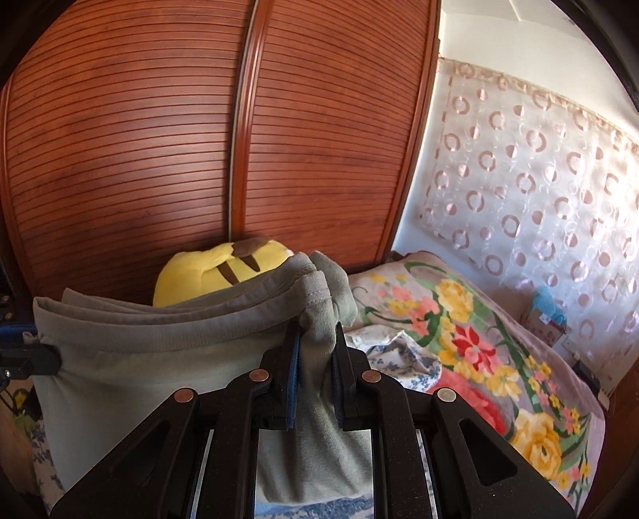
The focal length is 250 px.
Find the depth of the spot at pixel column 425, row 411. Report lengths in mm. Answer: 62 millimeters
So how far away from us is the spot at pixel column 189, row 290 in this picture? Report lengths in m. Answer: 0.486 meters
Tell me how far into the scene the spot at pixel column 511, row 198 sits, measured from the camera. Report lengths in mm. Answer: 1218 millimeters
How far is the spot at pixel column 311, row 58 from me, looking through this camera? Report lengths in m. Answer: 0.491 meters
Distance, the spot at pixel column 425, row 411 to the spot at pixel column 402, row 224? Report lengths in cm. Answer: 218.0 centimeters
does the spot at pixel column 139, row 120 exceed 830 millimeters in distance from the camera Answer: nope
